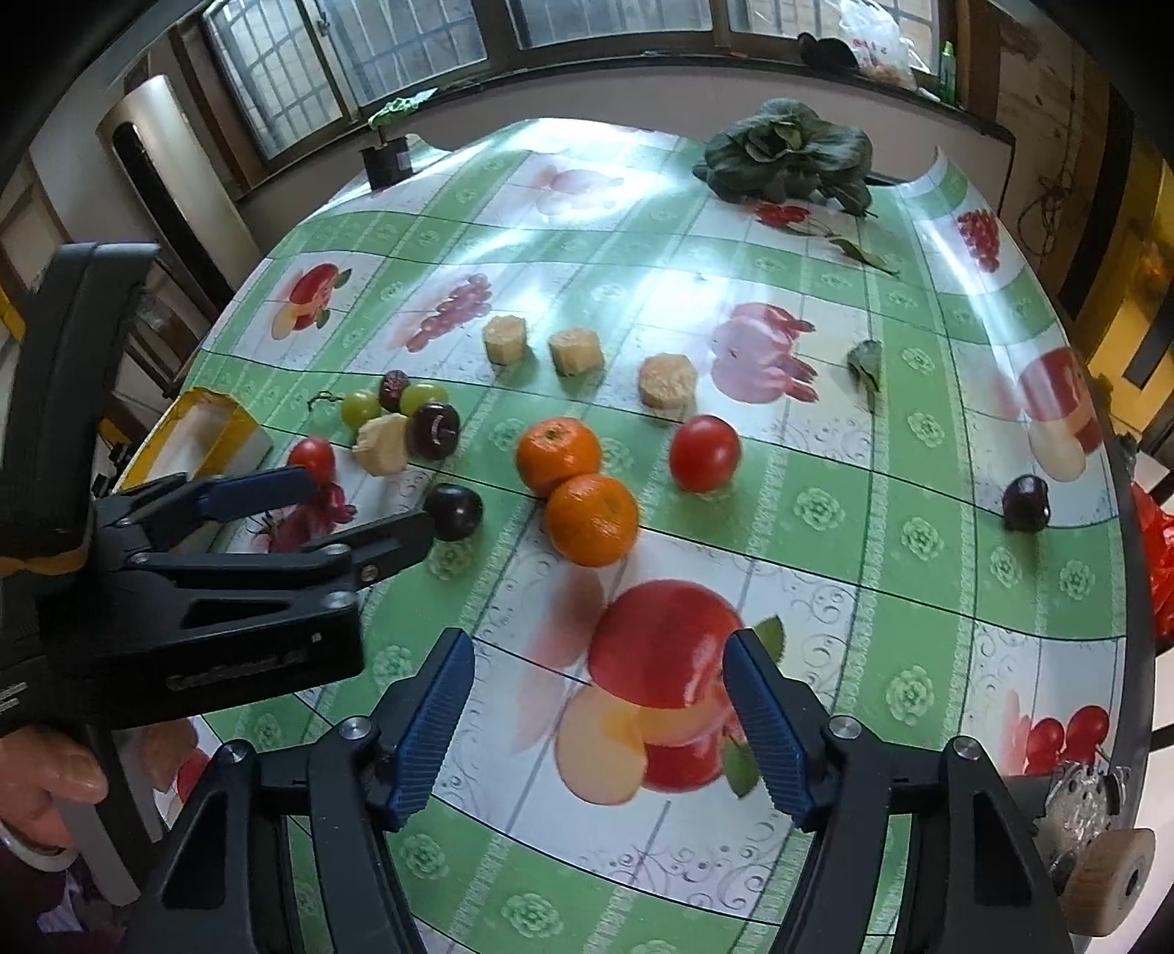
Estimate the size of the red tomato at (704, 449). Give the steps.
Actual span ≈ 3.1 cm
Endpoints: (704, 415), (704, 492)
Span in pixels = 492 - 415 = 77 px
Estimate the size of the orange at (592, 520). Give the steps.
Actual span ≈ 3.5 cm
Endpoints: (592, 474), (592, 566)
Span in pixels = 566 - 474 = 92 px
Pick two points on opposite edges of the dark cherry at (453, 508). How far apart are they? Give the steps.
Actual span ≈ 2.5 cm
Endpoints: (453, 483), (453, 541)
Span in pixels = 541 - 483 = 58 px
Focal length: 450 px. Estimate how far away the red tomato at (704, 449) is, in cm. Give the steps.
Depth = focal length · actual span / span in pixels = 450 · 3.1 / 77 = 18.1 cm
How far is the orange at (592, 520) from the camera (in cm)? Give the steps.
Depth = focal length · actual span / span in pixels = 450 · 3.5 / 92 = 17.1 cm
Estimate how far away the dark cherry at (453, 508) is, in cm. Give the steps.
Depth = focal length · actual span / span in pixels = 450 · 2.5 / 58 = 19.4 cm
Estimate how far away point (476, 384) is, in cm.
25.0
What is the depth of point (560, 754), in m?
0.15
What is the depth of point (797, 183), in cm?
29.1
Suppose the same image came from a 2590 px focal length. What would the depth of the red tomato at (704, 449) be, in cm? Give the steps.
Depth = focal length · actual span / span in pixels = 2590 · 3.1 / 77 = 104.3 cm
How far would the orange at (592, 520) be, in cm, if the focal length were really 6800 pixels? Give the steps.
Depth = focal length · actual span / span in pixels = 6800 · 3.5 / 92 = 258.7 cm
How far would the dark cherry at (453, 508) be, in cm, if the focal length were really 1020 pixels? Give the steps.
Depth = focal length · actual span / span in pixels = 1020 · 2.5 / 58 = 44.0 cm
